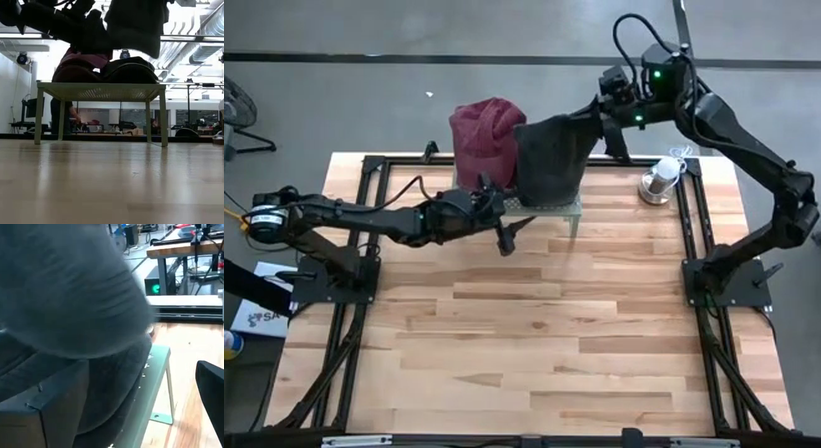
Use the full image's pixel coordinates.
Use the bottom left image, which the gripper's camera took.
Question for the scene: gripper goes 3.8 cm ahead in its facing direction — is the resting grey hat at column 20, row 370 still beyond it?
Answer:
no
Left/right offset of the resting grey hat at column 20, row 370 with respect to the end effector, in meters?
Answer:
In the left-right direction, the resting grey hat at column 20, row 370 is displaced from the claw by 0.086 m to the left.
